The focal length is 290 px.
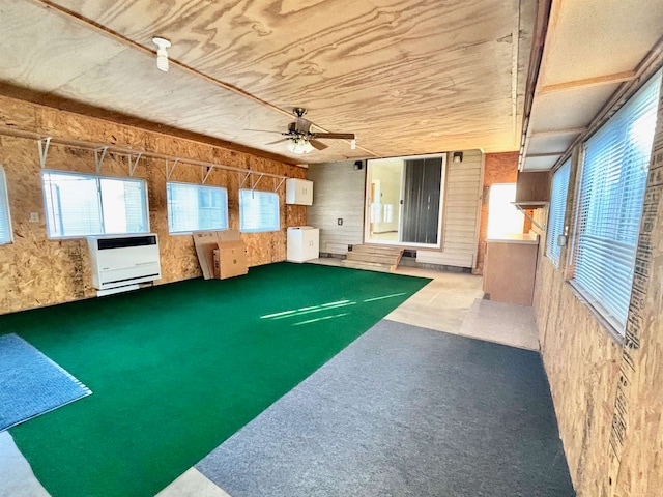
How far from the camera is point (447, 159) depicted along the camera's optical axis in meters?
6.47

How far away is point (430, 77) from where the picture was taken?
2.76 meters

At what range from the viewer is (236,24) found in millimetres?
2051

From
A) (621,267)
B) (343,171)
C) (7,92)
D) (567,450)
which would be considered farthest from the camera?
(343,171)

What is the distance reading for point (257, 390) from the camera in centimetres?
220

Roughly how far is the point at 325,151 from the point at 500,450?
5.92 m

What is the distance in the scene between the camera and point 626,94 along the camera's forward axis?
1376mm

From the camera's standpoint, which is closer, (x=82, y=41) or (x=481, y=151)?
(x=82, y=41)

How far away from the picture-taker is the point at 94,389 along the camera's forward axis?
7.14 feet

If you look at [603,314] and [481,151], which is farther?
[481,151]

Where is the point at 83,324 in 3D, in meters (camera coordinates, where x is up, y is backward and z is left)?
(-0.88, -3.38, 2.86)

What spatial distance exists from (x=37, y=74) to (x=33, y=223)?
1.90 m

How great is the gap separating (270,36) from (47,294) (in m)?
4.43

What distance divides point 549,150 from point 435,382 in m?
2.45

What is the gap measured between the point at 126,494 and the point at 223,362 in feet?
4.02

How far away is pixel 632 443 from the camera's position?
0.91m

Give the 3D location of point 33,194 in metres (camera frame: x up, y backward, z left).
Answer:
(0.70, -3.77, 3.83)

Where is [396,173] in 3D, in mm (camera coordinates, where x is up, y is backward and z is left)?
(2859, -11164, -2464)

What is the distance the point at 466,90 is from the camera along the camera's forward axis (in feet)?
10.0

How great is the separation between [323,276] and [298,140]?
2978 mm

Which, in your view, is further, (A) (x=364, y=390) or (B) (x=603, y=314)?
(A) (x=364, y=390)

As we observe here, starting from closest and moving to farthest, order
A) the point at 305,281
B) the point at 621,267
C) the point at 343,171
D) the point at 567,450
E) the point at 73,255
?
the point at 621,267
the point at 567,450
the point at 73,255
the point at 305,281
the point at 343,171

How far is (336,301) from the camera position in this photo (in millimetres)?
4387
